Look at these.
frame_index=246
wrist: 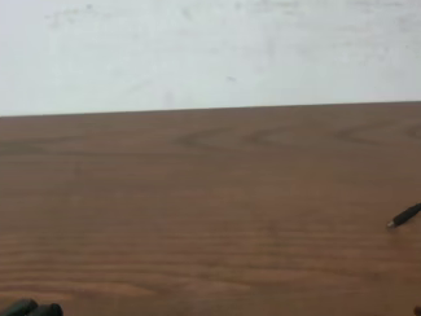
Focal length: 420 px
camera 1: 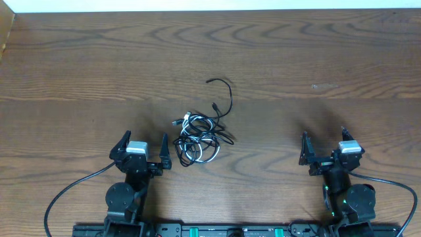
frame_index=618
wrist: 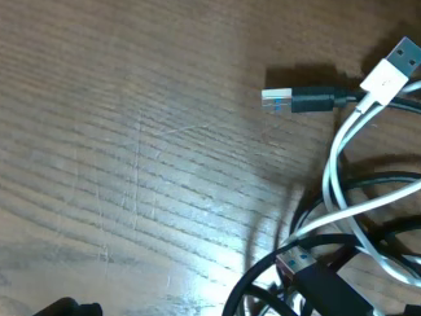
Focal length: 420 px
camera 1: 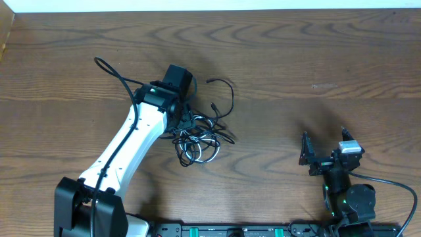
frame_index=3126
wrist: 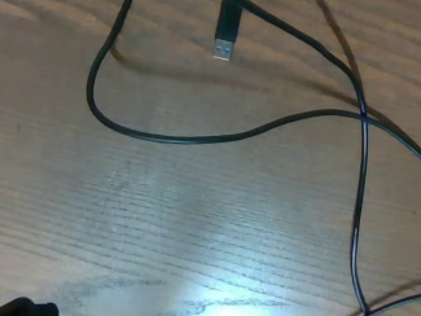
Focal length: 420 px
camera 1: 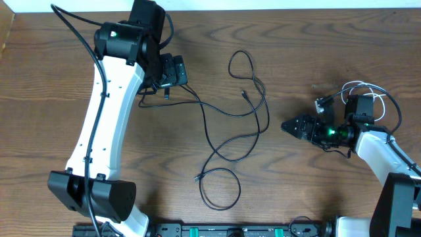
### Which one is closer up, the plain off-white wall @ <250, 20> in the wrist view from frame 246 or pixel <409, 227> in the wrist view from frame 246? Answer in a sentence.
Of the plain off-white wall @ <250, 20> in the wrist view from frame 246 and pixel <409, 227> in the wrist view from frame 246, the one in front from the camera's view is pixel <409, 227> in the wrist view from frame 246.

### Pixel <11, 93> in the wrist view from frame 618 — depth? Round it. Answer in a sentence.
The range from the camera to pixel <11, 93> in the wrist view from frame 618 is 20 cm.

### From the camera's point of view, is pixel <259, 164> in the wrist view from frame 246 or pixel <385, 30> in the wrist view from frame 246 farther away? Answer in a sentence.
From the camera's viewpoint, the farther of pixel <385, 30> in the wrist view from frame 246 and pixel <259, 164> in the wrist view from frame 246 is pixel <385, 30> in the wrist view from frame 246.

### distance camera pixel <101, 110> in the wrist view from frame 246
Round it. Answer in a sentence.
Pixel <101, 110> in the wrist view from frame 246 appears at a camera distance of 62 cm.

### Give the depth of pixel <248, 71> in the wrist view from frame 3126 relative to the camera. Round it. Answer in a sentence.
The depth of pixel <248, 71> in the wrist view from frame 3126 is 31 cm.

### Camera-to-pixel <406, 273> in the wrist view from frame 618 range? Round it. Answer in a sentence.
The distance from the camera to pixel <406, 273> in the wrist view from frame 618 is 18 cm.

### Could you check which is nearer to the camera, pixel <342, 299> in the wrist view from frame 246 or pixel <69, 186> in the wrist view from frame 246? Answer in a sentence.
Between pixel <342, 299> in the wrist view from frame 246 and pixel <69, 186> in the wrist view from frame 246, the one more in the foreground is pixel <342, 299> in the wrist view from frame 246.

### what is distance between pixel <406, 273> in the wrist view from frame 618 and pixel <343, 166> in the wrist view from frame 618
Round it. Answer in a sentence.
Taking depth into account, pixel <406, 273> in the wrist view from frame 618 and pixel <343, 166> in the wrist view from frame 618 are 6 cm apart.

